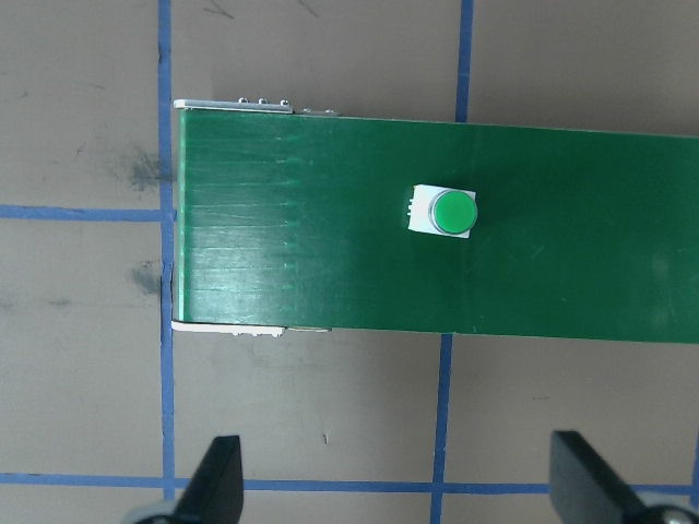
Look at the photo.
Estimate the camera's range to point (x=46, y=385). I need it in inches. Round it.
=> 17 inches
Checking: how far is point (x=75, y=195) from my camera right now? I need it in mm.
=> 419 millimeters
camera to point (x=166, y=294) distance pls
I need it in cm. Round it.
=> 43 centimeters
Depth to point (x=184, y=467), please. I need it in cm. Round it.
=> 45 centimeters
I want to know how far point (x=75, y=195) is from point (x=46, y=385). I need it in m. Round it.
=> 0.17 meters
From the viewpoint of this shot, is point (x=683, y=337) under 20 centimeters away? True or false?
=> false
